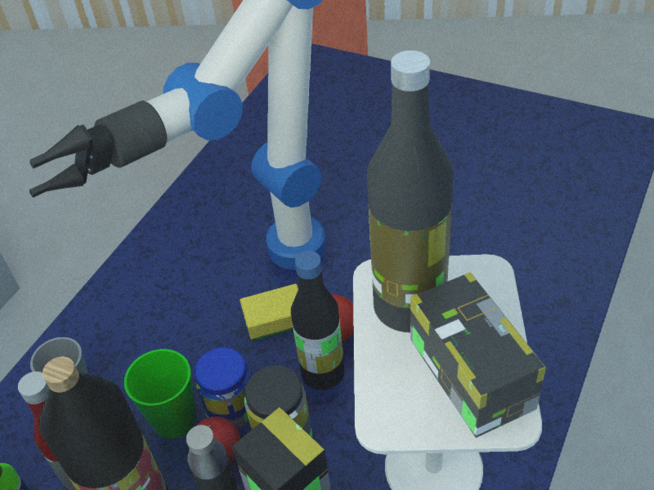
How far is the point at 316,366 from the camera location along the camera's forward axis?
1059 millimetres

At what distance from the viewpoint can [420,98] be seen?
64.3 cm

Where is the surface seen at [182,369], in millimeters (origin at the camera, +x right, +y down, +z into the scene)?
(-185, 160, 1046)

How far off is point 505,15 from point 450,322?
2.834 m

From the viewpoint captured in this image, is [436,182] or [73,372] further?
[73,372]

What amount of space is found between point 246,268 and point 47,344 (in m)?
0.322

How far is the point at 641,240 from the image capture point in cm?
245.8

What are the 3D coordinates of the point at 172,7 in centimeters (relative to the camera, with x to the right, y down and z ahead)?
(-64.5, -98.8, 339.6)

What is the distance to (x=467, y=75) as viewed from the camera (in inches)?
121.08

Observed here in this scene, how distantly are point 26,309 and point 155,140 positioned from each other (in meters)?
1.679

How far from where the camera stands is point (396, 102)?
0.650 m

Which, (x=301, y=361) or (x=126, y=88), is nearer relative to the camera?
(x=301, y=361)

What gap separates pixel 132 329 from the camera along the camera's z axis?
1195 millimetres

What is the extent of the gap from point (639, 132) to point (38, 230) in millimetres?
1959

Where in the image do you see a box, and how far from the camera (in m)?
[475,354], 0.721 m

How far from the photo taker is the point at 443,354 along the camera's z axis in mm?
741

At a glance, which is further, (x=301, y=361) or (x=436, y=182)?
(x=301, y=361)

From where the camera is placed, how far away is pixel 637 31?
3.189 m

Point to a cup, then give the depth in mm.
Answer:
(160, 385), 1076 mm
